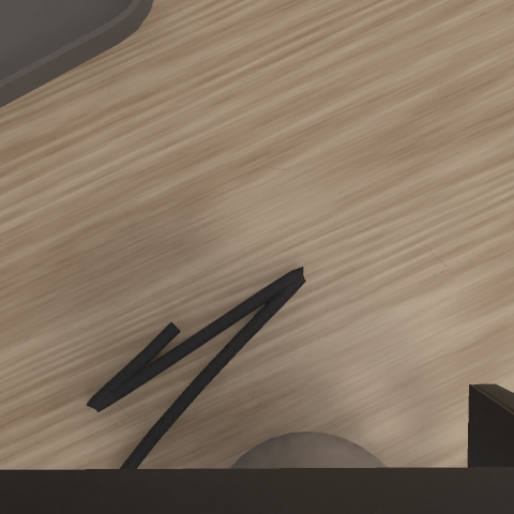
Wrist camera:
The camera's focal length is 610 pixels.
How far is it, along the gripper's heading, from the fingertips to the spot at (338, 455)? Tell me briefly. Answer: Roughly 3.2 inches ahead of the tips.
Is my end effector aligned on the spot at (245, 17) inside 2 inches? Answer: no
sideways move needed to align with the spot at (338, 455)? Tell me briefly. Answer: 1.7 inches to the right or so.
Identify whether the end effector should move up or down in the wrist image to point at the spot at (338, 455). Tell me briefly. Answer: That's a move down.
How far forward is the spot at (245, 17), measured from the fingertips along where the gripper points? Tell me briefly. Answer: Roughly 6.5 inches ahead of the tips.
